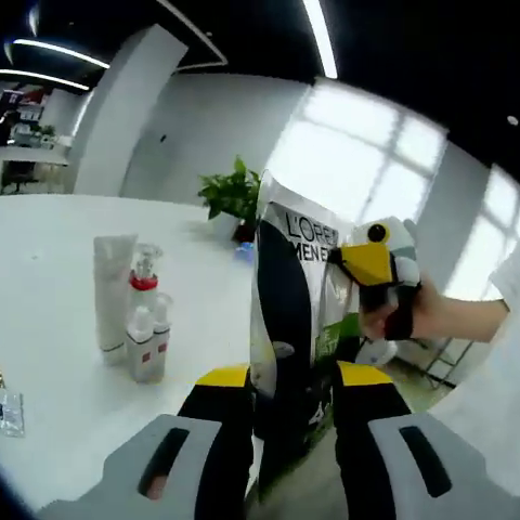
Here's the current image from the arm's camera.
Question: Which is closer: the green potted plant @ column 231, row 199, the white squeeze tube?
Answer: The white squeeze tube.

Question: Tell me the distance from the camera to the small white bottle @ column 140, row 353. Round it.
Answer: 22 centimetres.

